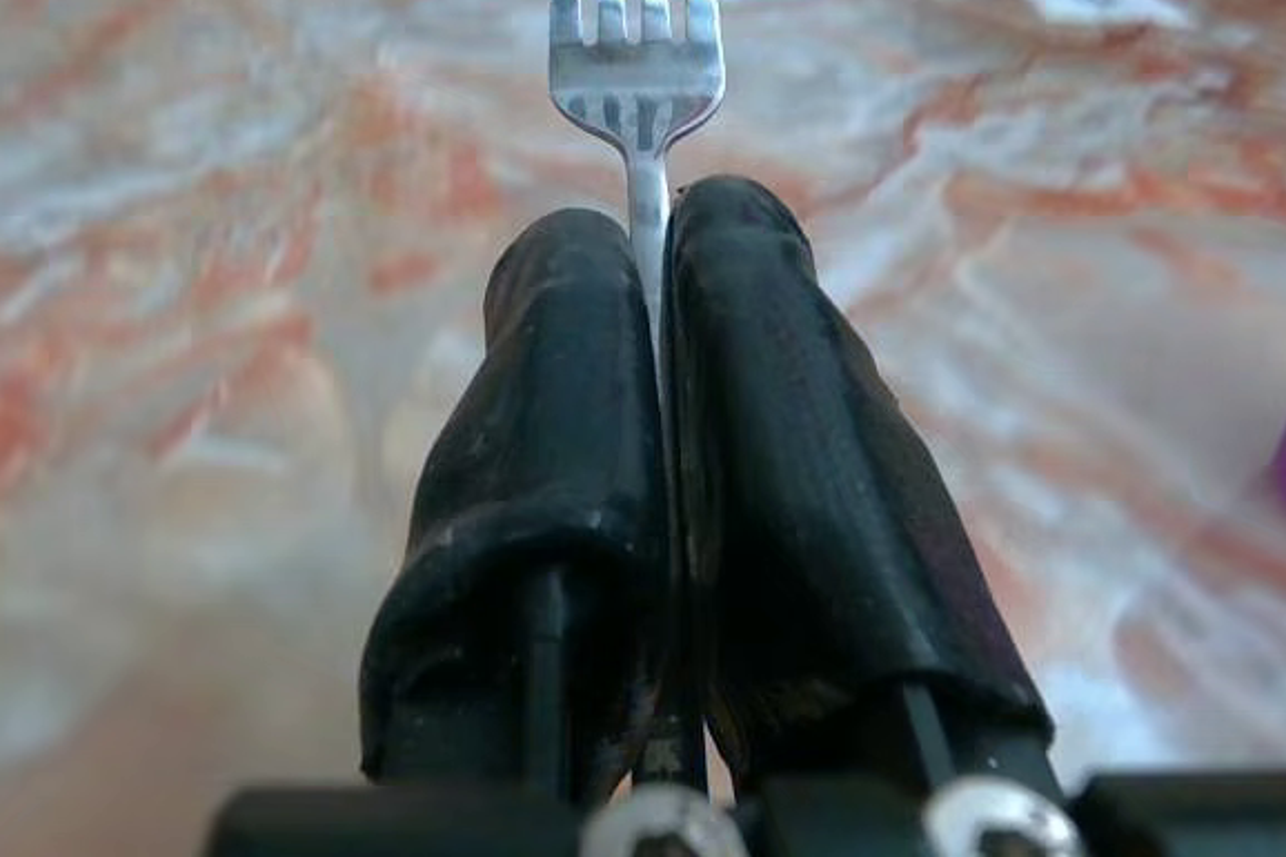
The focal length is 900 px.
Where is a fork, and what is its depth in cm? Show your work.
Location: (635, 94)
Opposite edges: (550, 69), (724, 69)
Size in pixels = 724 - 550 = 174 px
True size: about 2.3 cm
Distance from the camera = focal length * true size / size in pixels = 900 * 2.3 / 174 = 11.9 cm
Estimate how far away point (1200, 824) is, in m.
0.050
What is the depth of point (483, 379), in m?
0.077
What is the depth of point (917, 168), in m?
0.396
